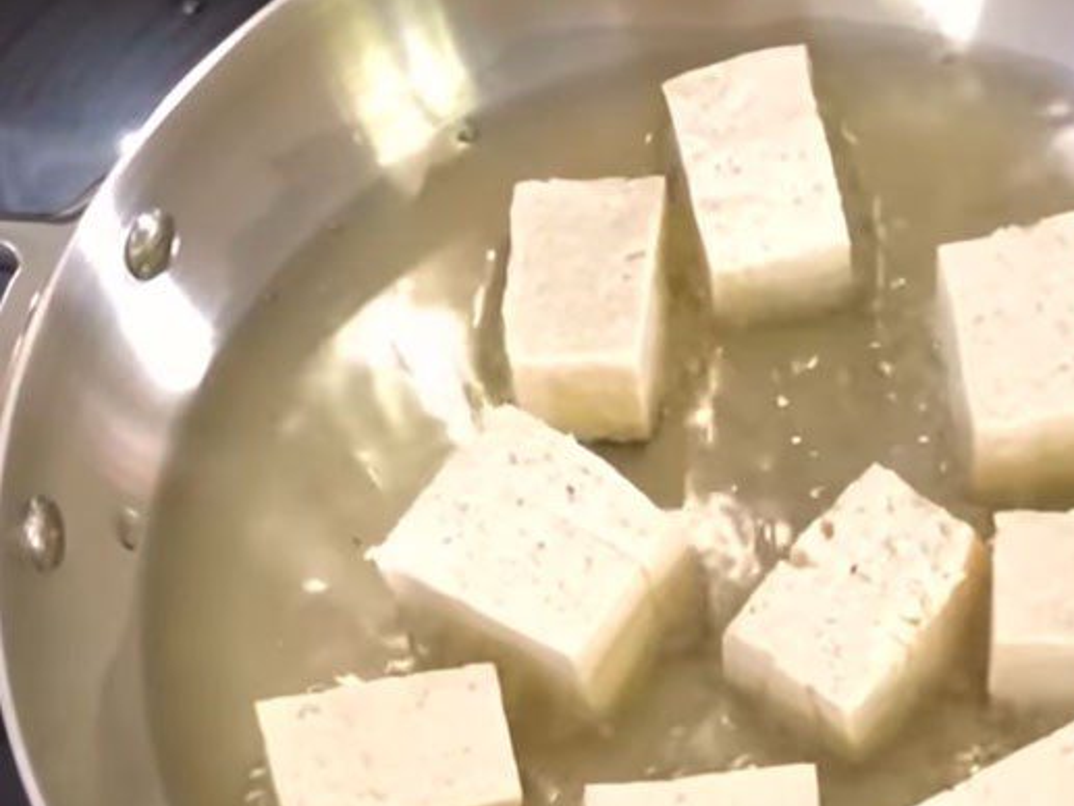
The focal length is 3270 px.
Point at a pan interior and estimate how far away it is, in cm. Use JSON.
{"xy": [755, 478], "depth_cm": 58.1}
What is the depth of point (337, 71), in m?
0.609
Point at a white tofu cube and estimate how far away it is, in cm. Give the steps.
Location: (541, 557)
Edges: (424, 491), (661, 628)
Apparent size = √((661 - 424)² + (628 - 491)²) = 274 px
True size ≈ 4.6 cm
Depth = focal length · true size / apparent size = 3270 · 4.6 / 274 = 54.9 cm
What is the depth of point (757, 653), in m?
0.547
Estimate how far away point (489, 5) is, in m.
0.617
